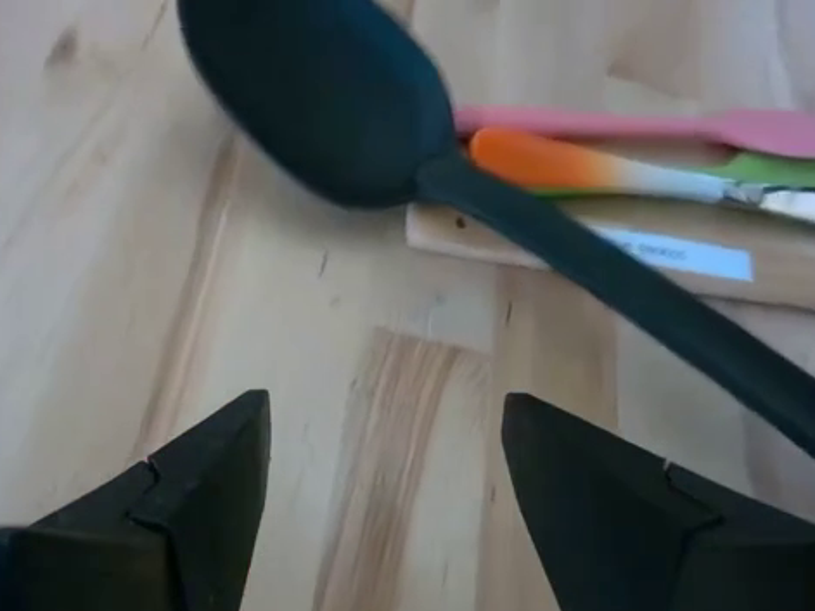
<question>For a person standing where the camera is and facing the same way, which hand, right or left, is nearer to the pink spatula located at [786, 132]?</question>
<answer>right</answer>
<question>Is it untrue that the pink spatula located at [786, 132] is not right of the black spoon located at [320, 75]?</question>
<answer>yes</answer>
